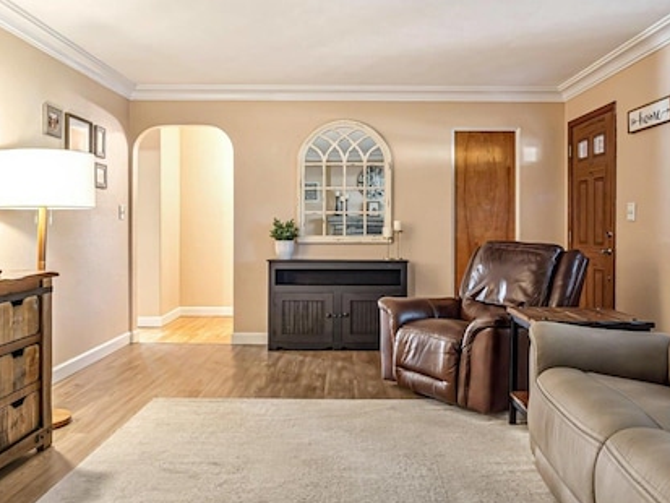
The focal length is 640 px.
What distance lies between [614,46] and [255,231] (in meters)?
3.29

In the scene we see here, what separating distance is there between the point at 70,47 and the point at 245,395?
2.61m

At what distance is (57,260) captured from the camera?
4390 mm

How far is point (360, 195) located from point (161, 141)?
2434mm

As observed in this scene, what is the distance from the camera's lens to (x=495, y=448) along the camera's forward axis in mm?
3031

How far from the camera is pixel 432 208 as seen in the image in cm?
575

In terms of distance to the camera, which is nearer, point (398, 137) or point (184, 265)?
point (398, 137)

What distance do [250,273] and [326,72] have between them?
1925 mm

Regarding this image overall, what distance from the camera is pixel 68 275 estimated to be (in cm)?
457

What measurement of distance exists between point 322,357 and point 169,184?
10.4 feet

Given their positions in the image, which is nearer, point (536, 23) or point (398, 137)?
point (536, 23)

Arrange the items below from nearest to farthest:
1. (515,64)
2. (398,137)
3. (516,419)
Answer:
(516,419)
(515,64)
(398,137)

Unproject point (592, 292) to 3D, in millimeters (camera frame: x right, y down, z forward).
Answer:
(2075, 332, 5054)

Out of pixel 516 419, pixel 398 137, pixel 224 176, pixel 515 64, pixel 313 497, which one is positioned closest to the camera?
pixel 313 497

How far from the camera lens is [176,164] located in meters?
7.55

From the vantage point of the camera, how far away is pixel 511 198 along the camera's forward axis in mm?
5753

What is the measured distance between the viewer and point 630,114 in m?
4.36

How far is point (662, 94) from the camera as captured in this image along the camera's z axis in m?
3.94

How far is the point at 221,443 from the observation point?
311cm

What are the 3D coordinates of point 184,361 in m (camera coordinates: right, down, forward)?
(-1.19, 0.87, 5.12)

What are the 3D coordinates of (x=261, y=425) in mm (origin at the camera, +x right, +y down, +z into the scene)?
(-381, 914, 3389)

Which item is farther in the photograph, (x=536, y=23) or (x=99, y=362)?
(x=99, y=362)

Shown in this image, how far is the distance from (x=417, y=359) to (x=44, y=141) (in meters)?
2.77
